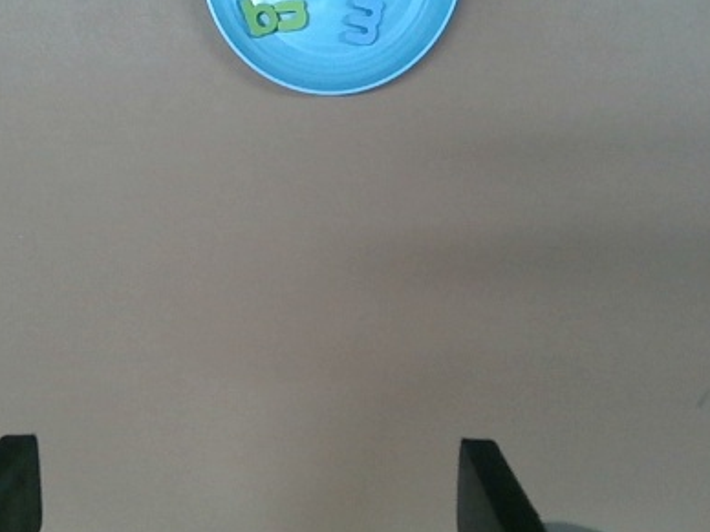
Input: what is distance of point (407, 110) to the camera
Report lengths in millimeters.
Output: Roughly 579 mm.
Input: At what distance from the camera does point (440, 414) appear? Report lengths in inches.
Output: The depth is 25.7 in.
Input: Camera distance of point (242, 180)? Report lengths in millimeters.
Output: Its depth is about 587 mm.
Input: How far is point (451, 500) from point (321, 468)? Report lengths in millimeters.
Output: I get 123 mm.
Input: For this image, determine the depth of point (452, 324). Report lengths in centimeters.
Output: It's roughly 63.1 cm from the lens.
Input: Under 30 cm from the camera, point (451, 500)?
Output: no
